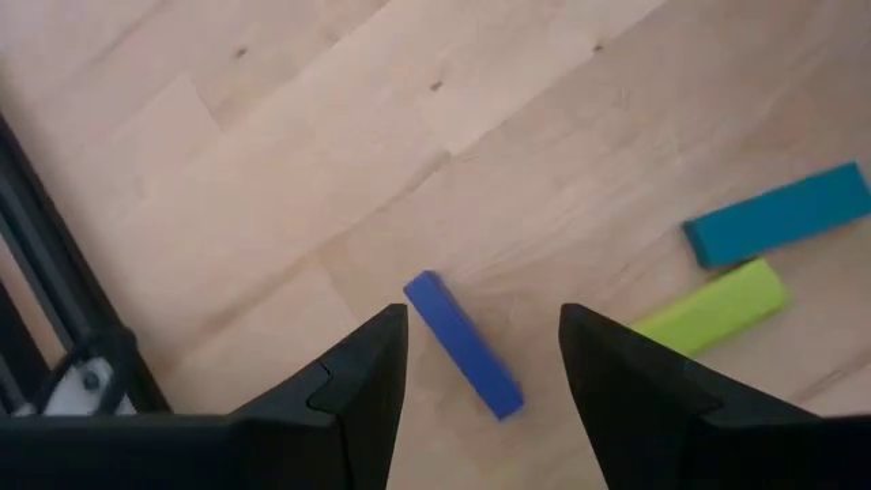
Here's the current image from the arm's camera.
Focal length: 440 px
**Question:** how far forward must the claw go to be level with the long green block at (745,294)
**Answer:** It's 0.083 m.

**Question:** In this image, is the blue bar at (485,372) less than 0.15 m from the tips of the fingers? True or false?
**Answer:** true

**Question:** left or right to line up w/ the long green block at (745,294)?
**Answer:** Should be right.

